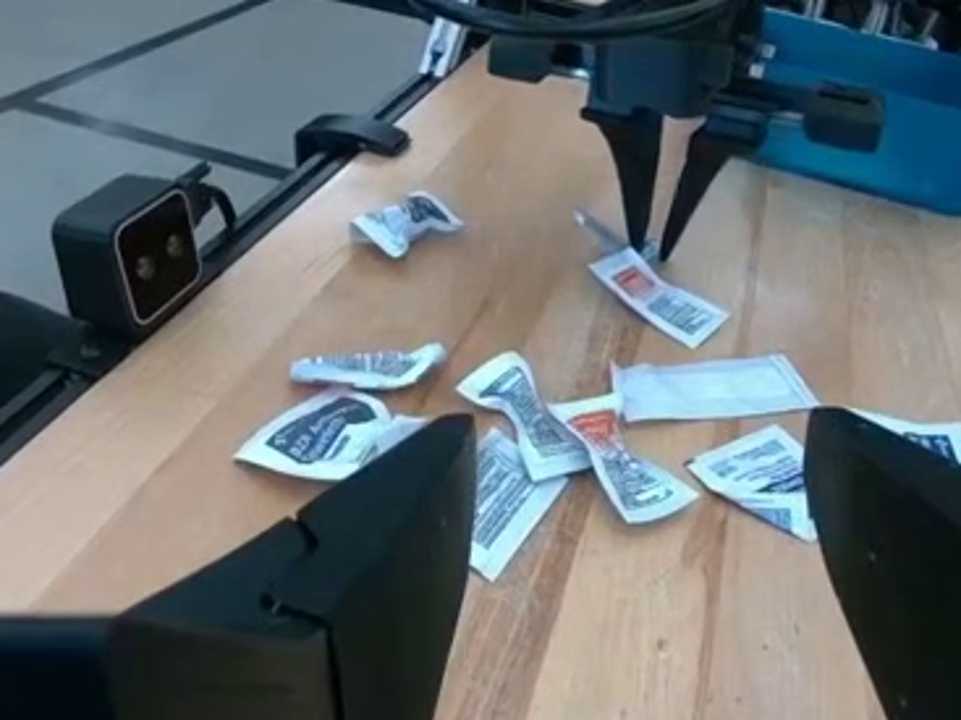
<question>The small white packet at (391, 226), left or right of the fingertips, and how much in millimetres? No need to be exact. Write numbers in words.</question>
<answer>left: ninety-two millimetres</answer>
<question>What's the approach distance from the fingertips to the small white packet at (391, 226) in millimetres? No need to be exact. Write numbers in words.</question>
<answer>two hundred ninety-five millimetres</answer>
